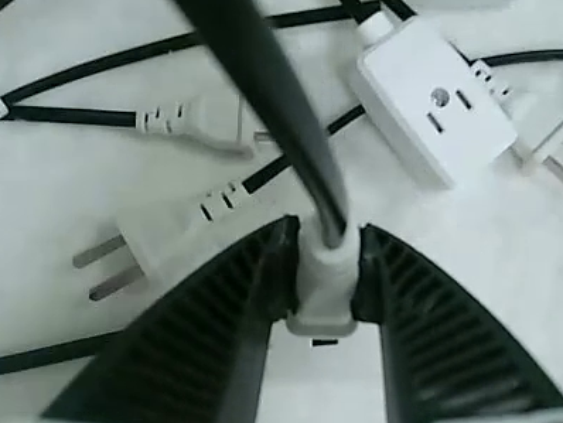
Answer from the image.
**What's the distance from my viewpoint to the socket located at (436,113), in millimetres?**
Somewhere near 191 mm.

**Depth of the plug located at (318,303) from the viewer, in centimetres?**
The camera is 13.3 cm from the plug located at (318,303).

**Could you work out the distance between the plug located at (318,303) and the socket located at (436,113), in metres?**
0.086 m

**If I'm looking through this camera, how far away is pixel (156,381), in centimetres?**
9.5 cm or so.

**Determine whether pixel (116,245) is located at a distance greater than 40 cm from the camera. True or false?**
false

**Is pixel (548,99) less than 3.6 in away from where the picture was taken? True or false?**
false

